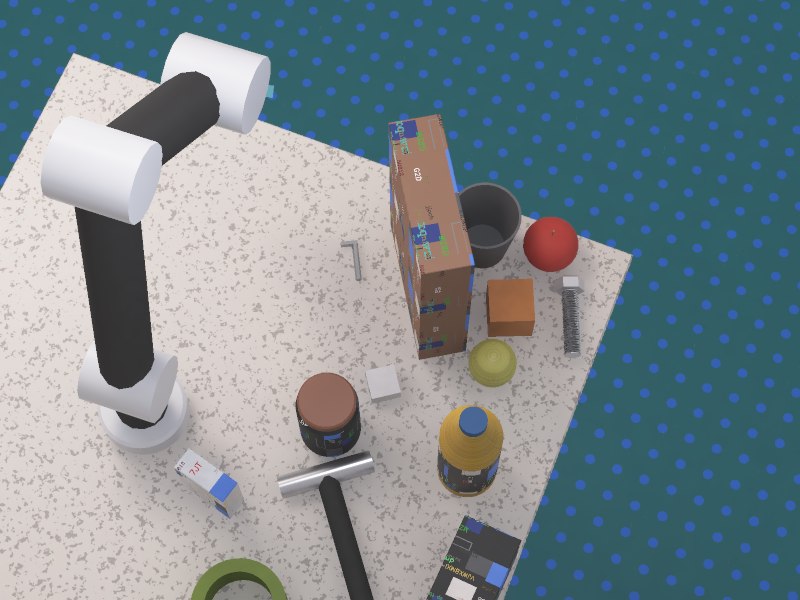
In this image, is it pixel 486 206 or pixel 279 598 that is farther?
pixel 486 206

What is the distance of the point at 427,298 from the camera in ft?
5.797

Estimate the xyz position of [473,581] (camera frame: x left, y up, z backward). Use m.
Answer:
(-0.079, -0.304, -1.777)

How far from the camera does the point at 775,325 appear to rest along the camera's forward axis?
2970 millimetres

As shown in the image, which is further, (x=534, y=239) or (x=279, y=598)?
(x=534, y=239)

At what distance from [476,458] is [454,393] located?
189 mm

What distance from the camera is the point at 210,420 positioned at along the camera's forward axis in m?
1.930

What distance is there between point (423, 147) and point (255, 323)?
0.354 m

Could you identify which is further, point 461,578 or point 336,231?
point 336,231

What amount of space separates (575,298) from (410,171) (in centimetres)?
32.5

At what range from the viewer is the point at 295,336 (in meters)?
1.967

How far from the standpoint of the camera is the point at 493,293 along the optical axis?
6.328ft

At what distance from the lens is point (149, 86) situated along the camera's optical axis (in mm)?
2086

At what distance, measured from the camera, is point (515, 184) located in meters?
3.070

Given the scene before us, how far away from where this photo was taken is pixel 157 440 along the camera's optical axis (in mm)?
1886

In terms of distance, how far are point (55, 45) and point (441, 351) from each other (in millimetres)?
1529

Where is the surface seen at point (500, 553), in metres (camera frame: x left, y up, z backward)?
(-0.109, -0.275, -1.788)
